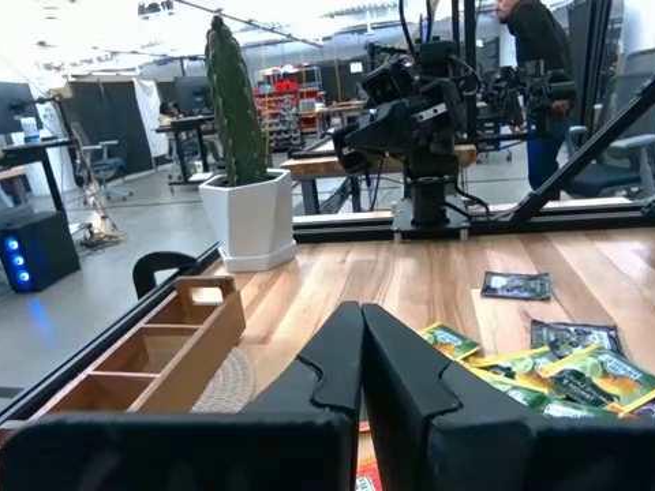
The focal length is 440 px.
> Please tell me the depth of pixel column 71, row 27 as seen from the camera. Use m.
4.423 meters
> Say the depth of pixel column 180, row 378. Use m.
0.366 meters
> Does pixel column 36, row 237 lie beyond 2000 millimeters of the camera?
Yes
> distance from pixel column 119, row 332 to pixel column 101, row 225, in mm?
3935 millimeters
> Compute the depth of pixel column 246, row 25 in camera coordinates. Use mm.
4409 millimeters
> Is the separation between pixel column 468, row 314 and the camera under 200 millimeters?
No
